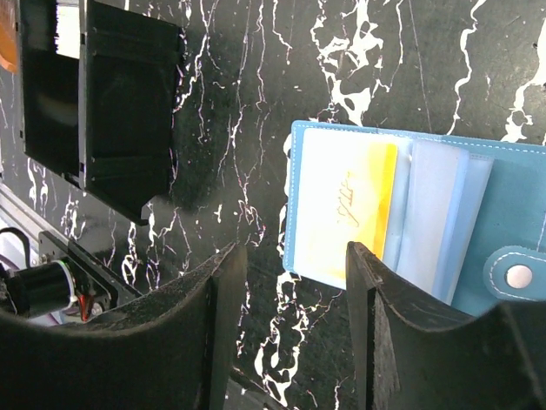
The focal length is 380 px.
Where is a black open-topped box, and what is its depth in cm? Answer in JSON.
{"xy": [96, 97], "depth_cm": 26.7}
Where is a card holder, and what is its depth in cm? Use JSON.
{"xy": [506, 225], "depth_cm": 18.8}
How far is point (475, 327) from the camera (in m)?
0.04
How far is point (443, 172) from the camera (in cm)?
18.2
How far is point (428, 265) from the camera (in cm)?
19.7
